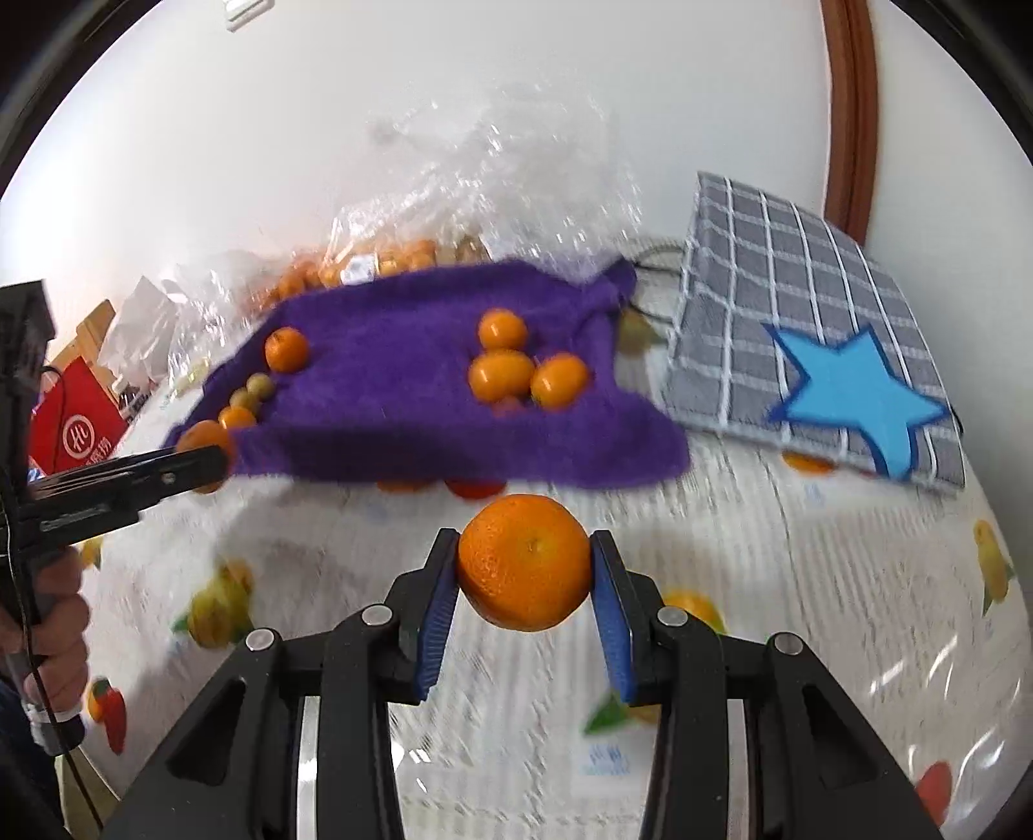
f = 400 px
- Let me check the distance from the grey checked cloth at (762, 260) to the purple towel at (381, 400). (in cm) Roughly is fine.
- Approx. 34 centimetres
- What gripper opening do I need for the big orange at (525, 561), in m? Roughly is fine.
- Approx. 0.04 metres
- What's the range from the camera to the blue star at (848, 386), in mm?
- Approx. 200 millimetres
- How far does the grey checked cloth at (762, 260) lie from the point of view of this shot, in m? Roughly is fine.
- Approx. 0.28 metres
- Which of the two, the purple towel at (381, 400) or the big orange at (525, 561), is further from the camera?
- The purple towel
